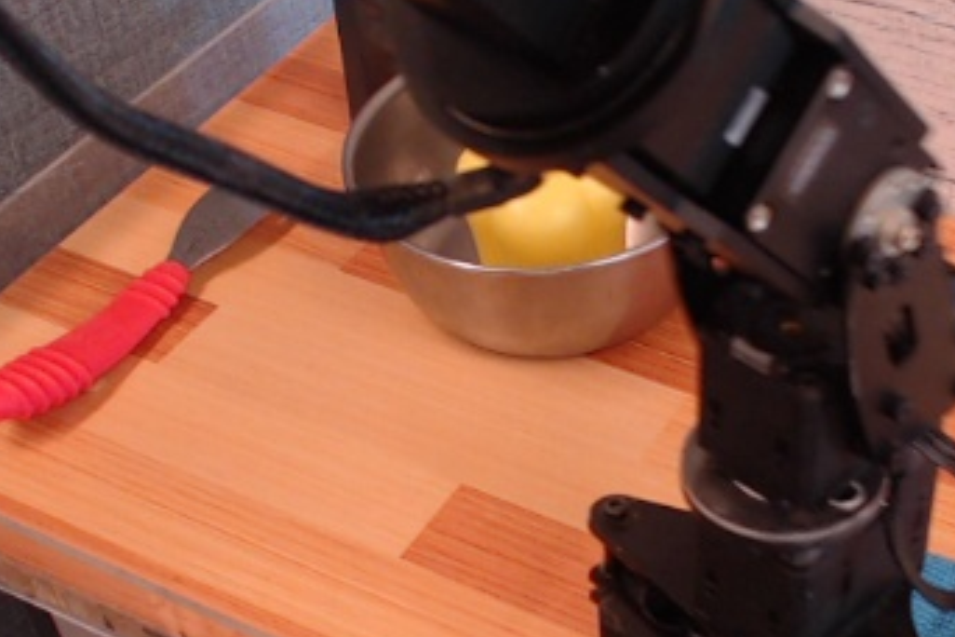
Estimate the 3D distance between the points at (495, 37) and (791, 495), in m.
0.14
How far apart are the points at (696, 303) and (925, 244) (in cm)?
5.0
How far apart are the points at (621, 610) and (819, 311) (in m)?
0.10
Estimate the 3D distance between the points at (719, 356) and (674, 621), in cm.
9.0
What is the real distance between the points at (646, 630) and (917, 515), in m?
0.07
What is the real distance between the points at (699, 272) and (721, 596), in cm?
7.2
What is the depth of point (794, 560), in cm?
32.3
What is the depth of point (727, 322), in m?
0.30
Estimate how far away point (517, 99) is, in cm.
20.9
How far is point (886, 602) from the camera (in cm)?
36.0
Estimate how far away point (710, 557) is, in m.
0.34
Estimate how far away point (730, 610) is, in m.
0.35
